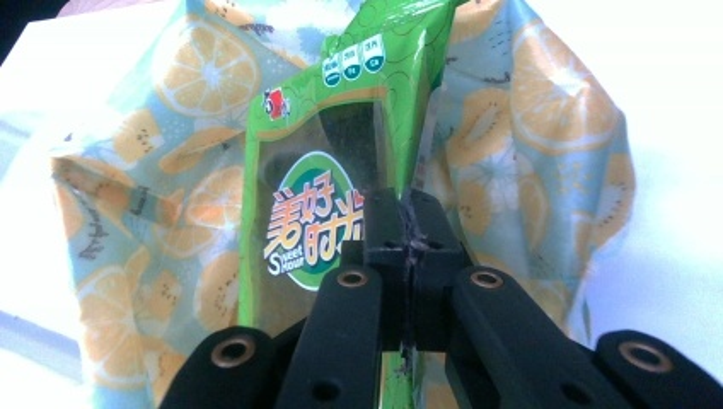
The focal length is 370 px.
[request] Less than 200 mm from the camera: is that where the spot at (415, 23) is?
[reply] Yes.
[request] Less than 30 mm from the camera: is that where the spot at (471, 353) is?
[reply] No.
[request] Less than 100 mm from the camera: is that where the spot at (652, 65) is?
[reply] No.
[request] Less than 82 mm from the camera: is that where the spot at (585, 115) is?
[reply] No.
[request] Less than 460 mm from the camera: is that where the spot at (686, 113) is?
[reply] Yes.
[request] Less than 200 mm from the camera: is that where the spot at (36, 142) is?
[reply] No.
